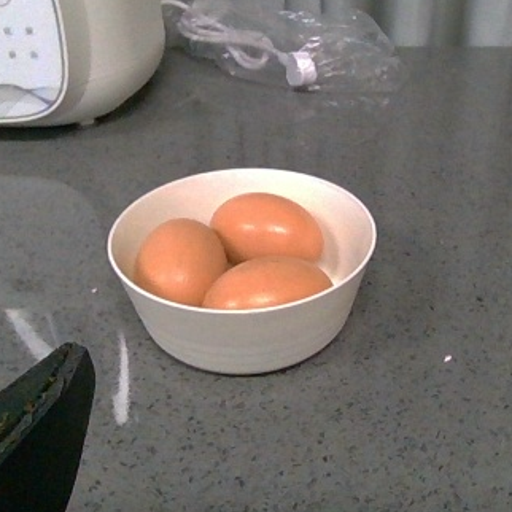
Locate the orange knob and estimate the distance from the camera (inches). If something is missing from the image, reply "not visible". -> not visible
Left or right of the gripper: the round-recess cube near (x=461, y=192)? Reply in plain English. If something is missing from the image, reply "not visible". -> not visible
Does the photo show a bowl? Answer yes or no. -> yes
